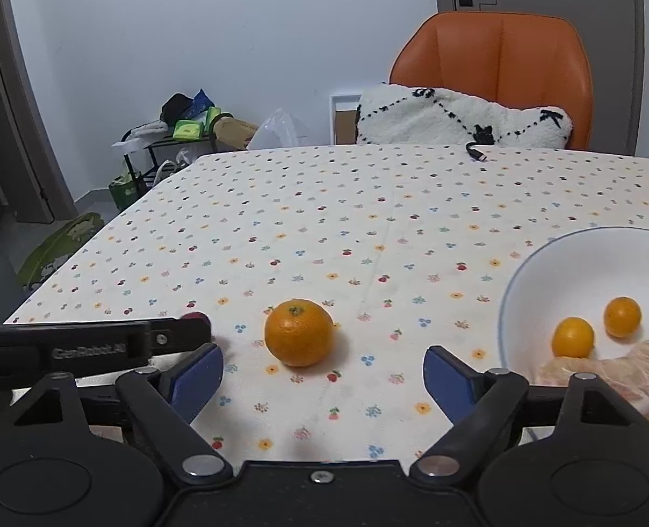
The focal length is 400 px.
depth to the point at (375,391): 8 in.
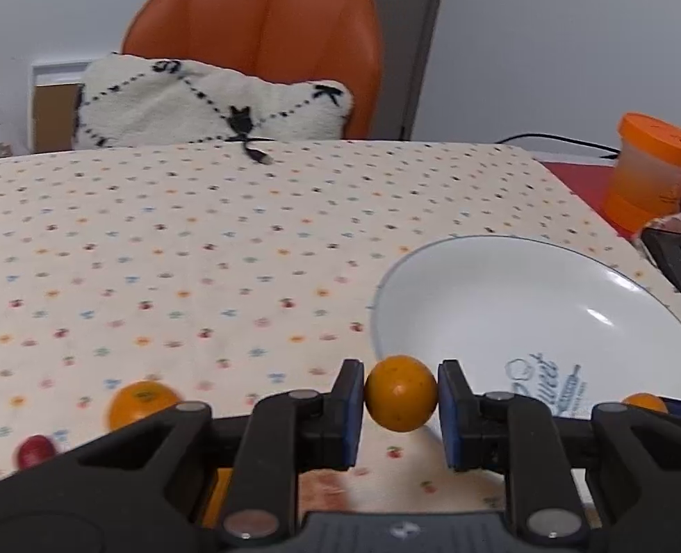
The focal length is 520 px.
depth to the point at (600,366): 12 in.
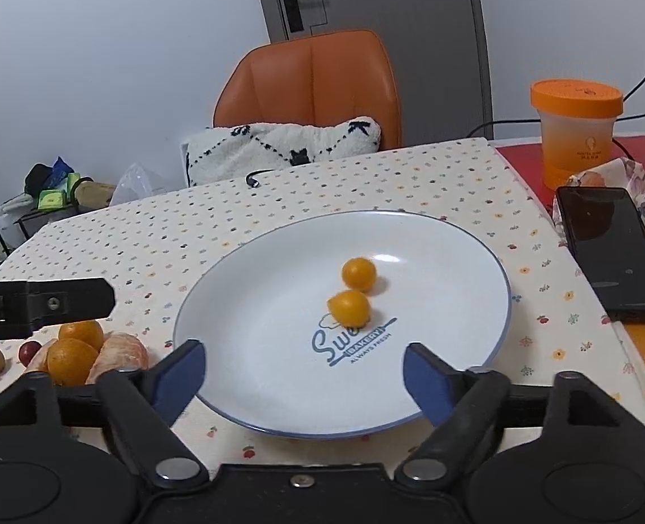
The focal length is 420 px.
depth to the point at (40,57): 59 in.
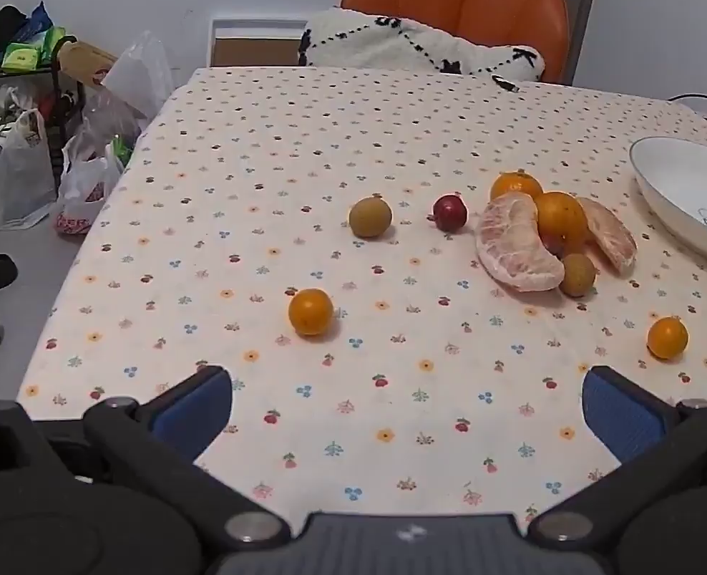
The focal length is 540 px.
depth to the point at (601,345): 11 in.
